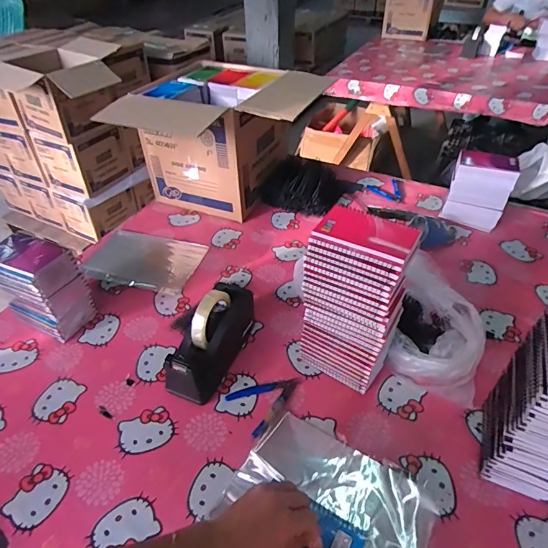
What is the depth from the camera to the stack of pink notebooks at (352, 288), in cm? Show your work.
Edges: (374, 215), (327, 375)
Actual size across the line of sight ~ 26.8 cm
Size in the image = sqrt((374 - 327)**2 + (375 - 215)**2) = 167 px
Focal length ~ 410 px
Depth = focal length * actual size / size in the image = 410 * 26.8 / 167 = 65.8 cm
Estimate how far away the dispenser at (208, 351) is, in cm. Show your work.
Edges: (233, 284), (177, 396)
Actual size across the line of sight ~ 21.9 cm
Size in the image = sqrt((233 - 177)**2 + (396 - 284)**2) = 125 px
Depth = focal length * actual size / size in the image = 410 * 21.9 / 125 = 71.8 cm
